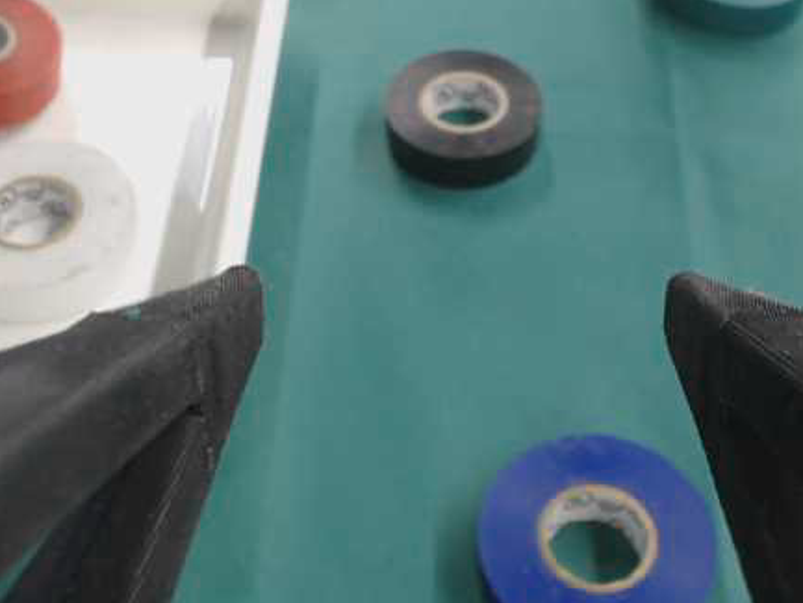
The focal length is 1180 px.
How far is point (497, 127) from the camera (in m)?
0.490
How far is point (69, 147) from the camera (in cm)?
46.7
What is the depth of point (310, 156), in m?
0.500
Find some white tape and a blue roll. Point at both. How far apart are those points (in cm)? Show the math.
White tape: pixel (32, 229), depth: about 45.1 cm
Blue roll: pixel (605, 479), depth: about 38.3 cm
Difference across the image: about 22.6 cm
Depth difference = 45.1 - 38.3 = 6.8 cm
Distance = sqrt(difference across the image^2 + depth difference^2) = sqrt(22.6^2 + 6.8^2) = 23.6 cm
